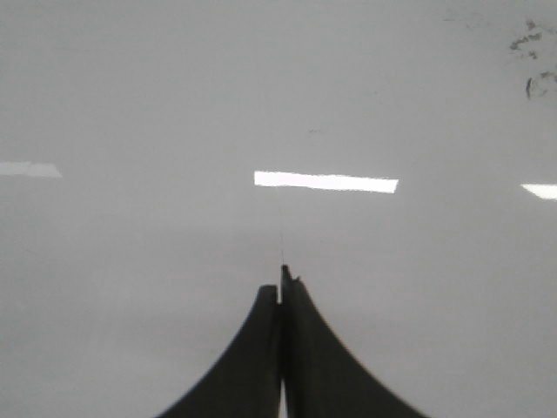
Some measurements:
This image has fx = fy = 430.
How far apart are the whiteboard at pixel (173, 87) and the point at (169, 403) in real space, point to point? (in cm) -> 23.5 cm
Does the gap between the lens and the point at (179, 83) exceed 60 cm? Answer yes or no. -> no
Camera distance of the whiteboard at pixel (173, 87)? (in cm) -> 32.5 cm
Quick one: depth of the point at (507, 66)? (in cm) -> 31.7 cm
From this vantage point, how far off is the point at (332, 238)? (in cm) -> 31.7 cm
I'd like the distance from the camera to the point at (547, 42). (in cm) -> 31.6 cm
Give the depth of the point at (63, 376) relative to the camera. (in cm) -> 32.3 cm
